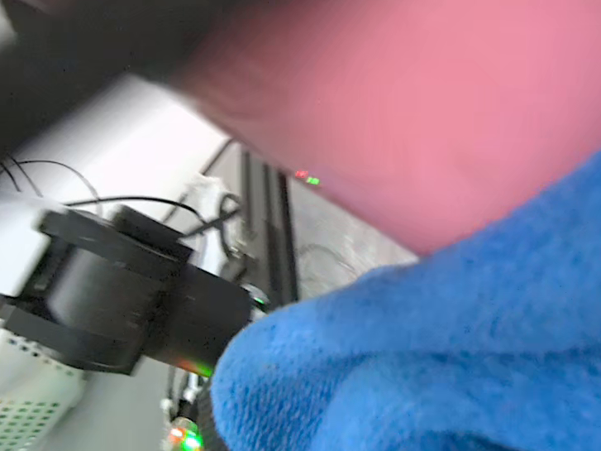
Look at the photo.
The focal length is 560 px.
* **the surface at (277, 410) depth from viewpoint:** 0.109 m.
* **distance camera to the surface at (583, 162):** 0.060 m.
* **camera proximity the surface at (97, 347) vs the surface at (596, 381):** The surface at (596, 381).
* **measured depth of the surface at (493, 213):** 0.067 m.
